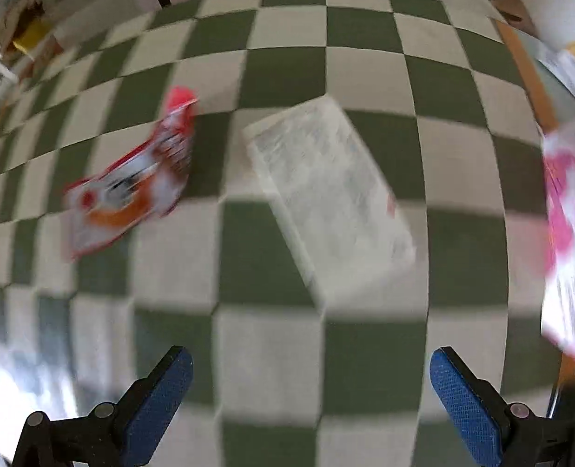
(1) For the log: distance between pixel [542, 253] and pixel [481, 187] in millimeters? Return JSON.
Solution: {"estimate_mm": 88}
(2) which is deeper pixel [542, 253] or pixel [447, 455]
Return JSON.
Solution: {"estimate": "pixel [542, 253]"}
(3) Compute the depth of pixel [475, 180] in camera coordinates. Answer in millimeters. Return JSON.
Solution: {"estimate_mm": 200}
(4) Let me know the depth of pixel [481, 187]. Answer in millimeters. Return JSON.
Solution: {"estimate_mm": 198}
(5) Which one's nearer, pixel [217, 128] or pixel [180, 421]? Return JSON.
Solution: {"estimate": "pixel [180, 421]"}
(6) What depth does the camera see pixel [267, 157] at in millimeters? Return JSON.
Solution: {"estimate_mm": 215}
